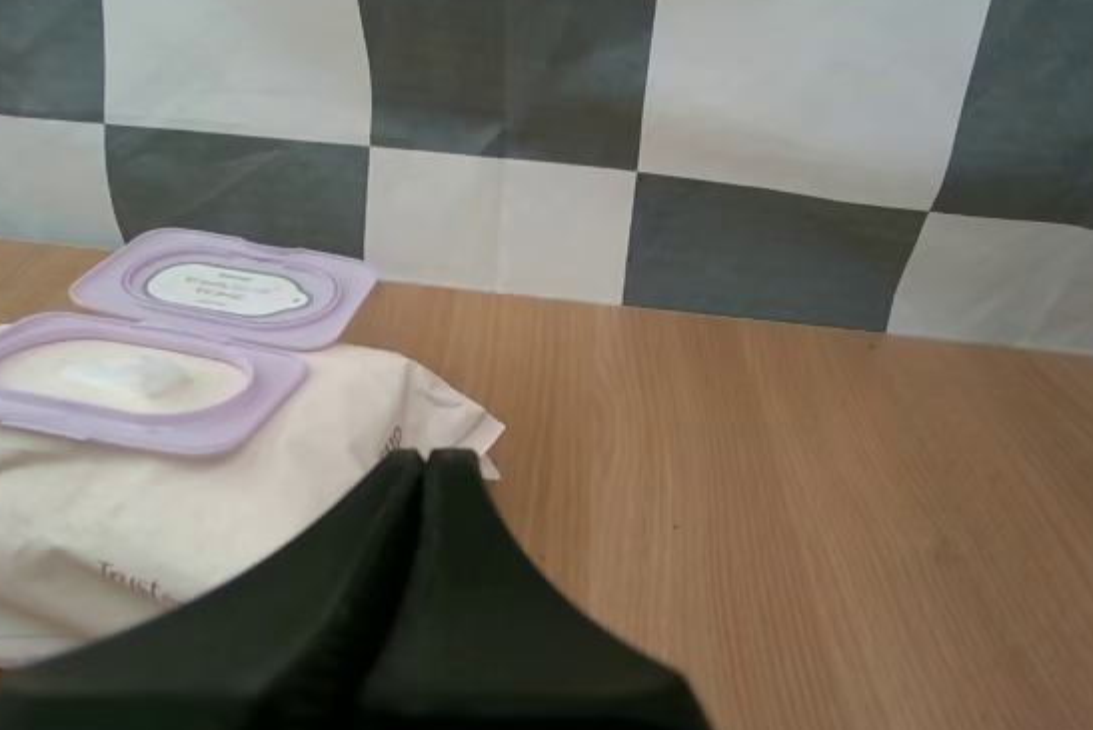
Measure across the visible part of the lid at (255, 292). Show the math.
Physical size ~ 10.9 cm
Edges: (99, 264), (355, 310)
Apparent size = sqrt((355 - 99)**2 + (310 - 264)**2) = 260 px
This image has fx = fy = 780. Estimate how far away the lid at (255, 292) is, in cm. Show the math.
Distance = focal length * physical size / apparent size = 780 * 10.9 / 260 = 32.7 cm
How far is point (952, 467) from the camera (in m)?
0.355
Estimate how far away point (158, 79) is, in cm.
44.4
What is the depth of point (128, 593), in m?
0.205
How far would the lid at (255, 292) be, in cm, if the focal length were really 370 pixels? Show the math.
Distance = focal length * physical size / apparent size = 370 * 10.9 / 260 = 15.5 cm
